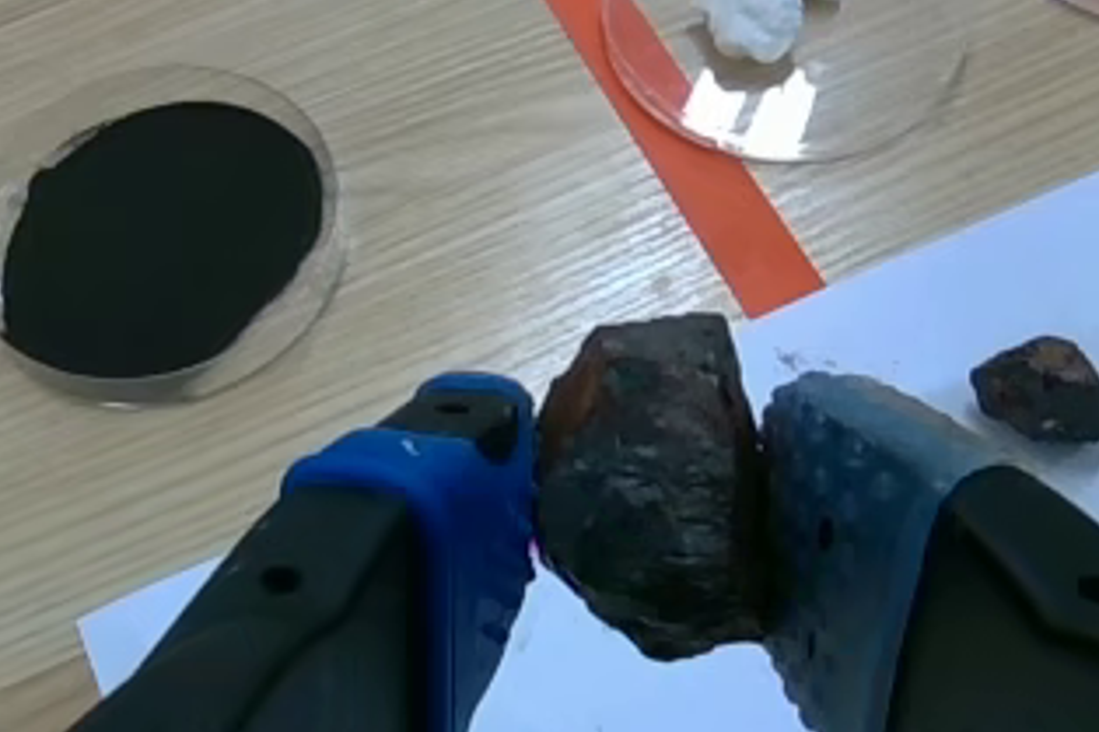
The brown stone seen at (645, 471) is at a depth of 13 centimetres.
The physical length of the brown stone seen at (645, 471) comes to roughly 3 centimetres.
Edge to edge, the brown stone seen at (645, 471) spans 2 centimetres.
